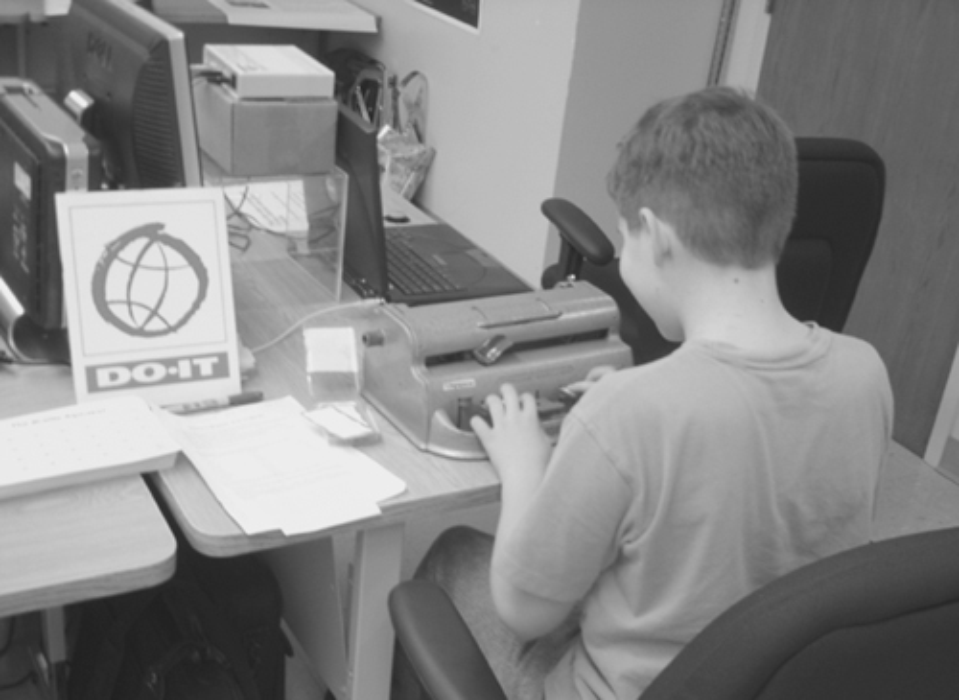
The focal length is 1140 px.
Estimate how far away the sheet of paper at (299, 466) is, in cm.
135.4
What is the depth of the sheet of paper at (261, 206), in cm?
191.0
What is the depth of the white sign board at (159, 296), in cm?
145.8
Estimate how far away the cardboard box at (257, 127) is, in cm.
172.9
